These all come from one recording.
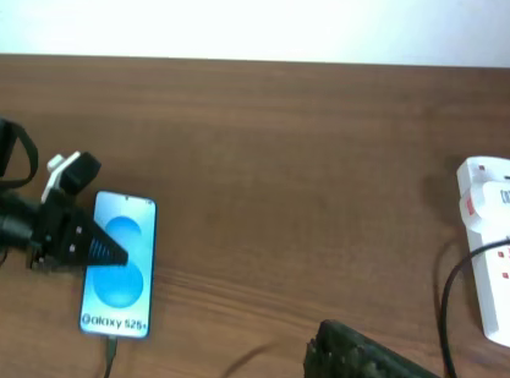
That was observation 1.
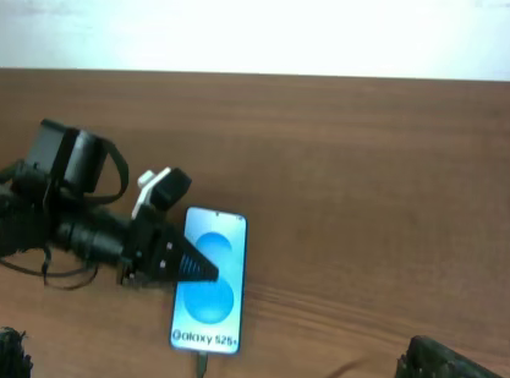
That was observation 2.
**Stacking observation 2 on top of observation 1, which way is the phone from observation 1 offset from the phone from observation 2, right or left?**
left

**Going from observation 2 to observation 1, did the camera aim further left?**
no

